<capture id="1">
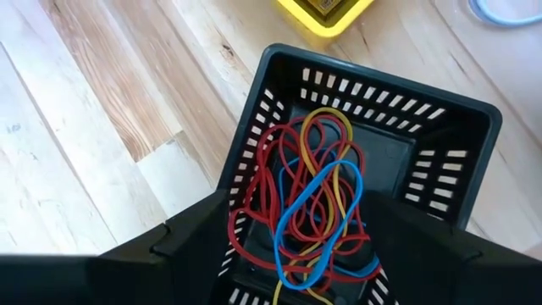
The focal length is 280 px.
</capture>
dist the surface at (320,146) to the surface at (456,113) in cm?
7.3 centimeters
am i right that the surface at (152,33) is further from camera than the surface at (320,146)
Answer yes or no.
yes
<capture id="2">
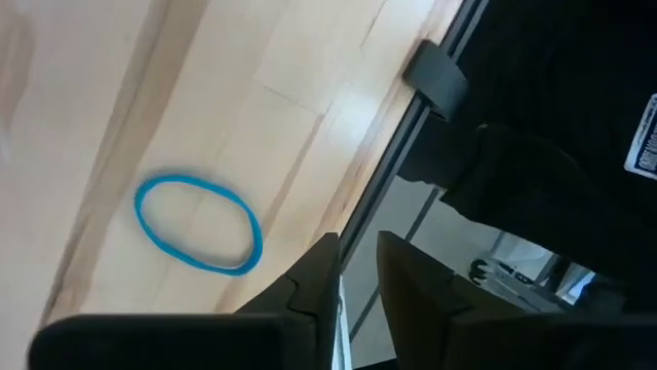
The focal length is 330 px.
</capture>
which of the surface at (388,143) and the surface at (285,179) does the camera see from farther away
the surface at (388,143)
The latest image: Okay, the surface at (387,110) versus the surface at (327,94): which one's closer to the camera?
the surface at (327,94)
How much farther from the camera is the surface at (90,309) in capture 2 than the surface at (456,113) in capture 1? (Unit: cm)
2.4 centimeters
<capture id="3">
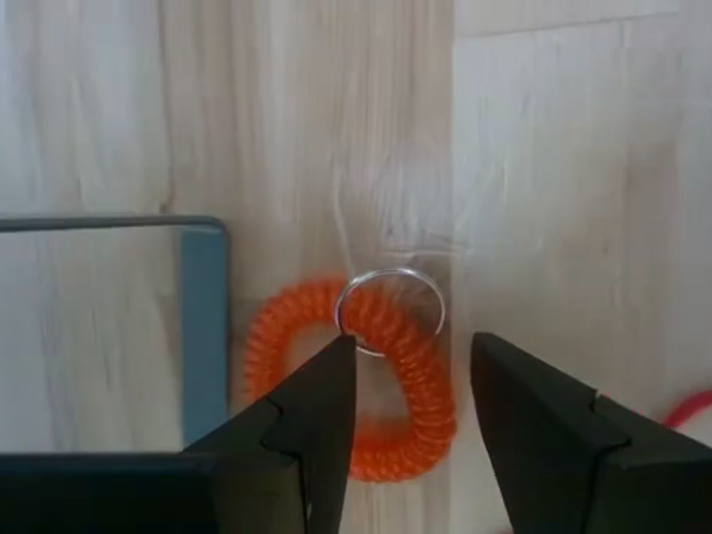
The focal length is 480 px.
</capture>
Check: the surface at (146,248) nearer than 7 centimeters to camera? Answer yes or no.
no
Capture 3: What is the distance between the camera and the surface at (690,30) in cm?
8.9 centimeters
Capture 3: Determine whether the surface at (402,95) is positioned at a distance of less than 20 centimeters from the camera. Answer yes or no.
yes
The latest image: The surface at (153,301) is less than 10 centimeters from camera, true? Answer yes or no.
no
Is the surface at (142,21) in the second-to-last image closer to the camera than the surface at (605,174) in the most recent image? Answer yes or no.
no
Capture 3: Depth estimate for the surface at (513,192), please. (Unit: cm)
10.3 centimeters
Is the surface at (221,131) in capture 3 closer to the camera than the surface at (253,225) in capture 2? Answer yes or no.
yes
